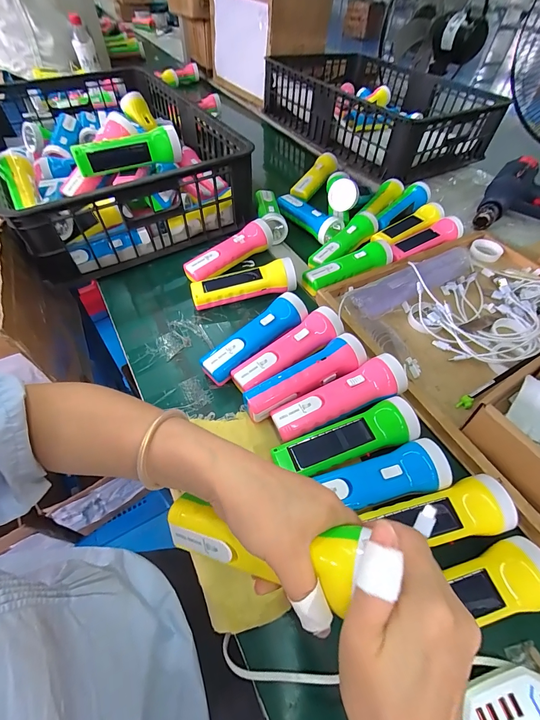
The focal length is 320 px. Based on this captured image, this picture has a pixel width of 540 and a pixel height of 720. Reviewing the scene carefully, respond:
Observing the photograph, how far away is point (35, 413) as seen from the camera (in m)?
0.26

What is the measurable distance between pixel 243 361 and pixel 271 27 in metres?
1.03

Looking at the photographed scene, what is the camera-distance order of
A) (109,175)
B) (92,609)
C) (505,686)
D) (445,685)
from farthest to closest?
(109,175) → (92,609) → (505,686) → (445,685)

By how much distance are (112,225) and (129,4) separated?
7.199 ft

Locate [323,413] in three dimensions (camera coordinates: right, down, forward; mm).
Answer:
(60, 60, 370)

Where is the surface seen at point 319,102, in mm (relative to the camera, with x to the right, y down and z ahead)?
(125, -655, 827)

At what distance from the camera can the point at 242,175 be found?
56.4 cm

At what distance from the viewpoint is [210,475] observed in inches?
8.20

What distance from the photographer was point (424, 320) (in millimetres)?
479

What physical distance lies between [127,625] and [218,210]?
609 millimetres

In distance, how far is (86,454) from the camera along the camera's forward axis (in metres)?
0.26

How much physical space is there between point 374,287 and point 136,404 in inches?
15.37

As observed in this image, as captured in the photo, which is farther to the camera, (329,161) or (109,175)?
(329,161)

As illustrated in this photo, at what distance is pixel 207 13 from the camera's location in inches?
41.61

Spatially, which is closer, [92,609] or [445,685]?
[445,685]

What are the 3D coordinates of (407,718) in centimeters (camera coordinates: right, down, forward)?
(6.5, 16.8, 15.2)

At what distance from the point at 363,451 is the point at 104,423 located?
25.4 centimetres

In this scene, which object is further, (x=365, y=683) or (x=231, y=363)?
(x=231, y=363)

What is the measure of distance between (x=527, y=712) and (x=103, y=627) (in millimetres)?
358

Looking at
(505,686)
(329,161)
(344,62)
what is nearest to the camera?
(505,686)

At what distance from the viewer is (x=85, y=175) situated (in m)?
0.51

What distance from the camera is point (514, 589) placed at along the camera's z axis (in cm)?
27.6

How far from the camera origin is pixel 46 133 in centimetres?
66.6
